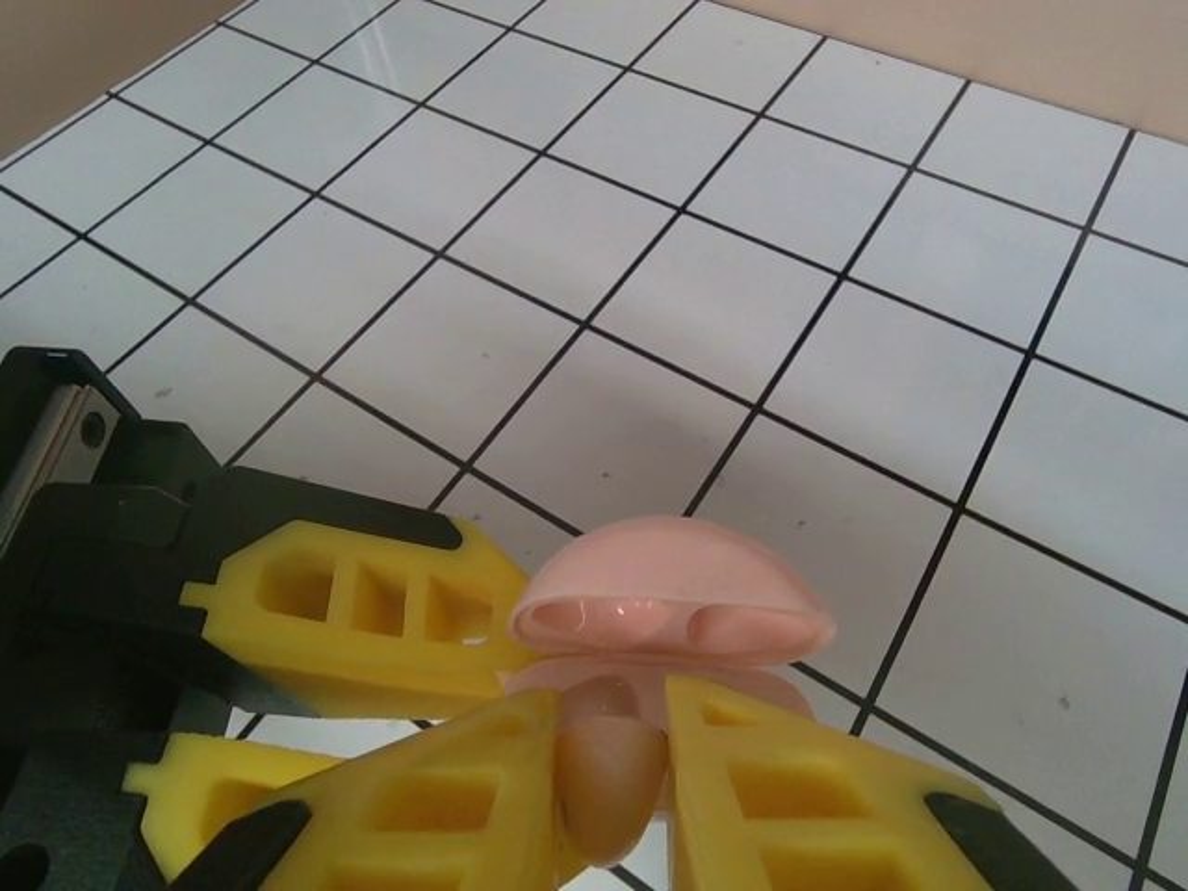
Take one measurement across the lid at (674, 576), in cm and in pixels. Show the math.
Physical size: about 2.1 cm
Endpoints: (669, 660), (678, 518)
Size in the image = sqrt((678 - 669)^2 + (660 - 518)^2) = 142 px
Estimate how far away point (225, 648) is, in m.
0.11
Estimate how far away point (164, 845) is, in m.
0.09
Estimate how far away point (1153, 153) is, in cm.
42.7
